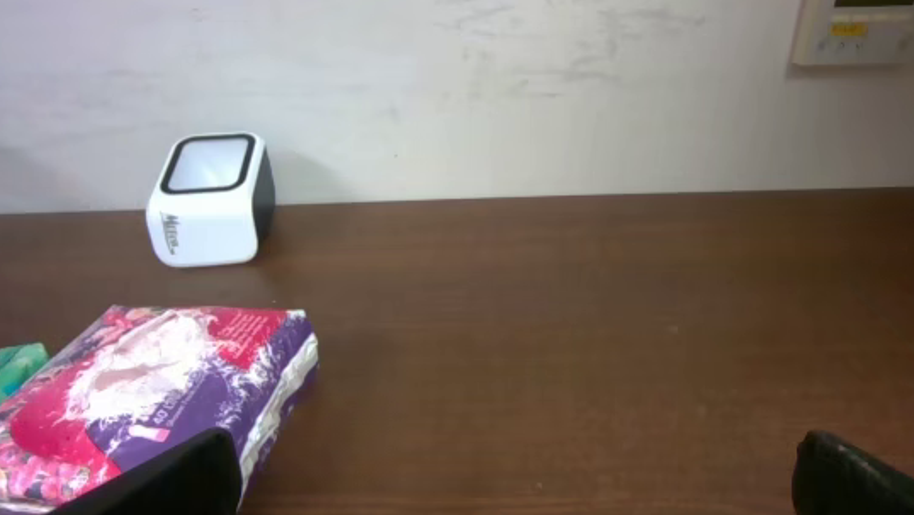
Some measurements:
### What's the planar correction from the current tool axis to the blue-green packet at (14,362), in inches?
left by 10.9 / down by 4.2

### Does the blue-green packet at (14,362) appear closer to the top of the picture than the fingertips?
yes

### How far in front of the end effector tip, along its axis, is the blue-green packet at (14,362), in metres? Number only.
0.177

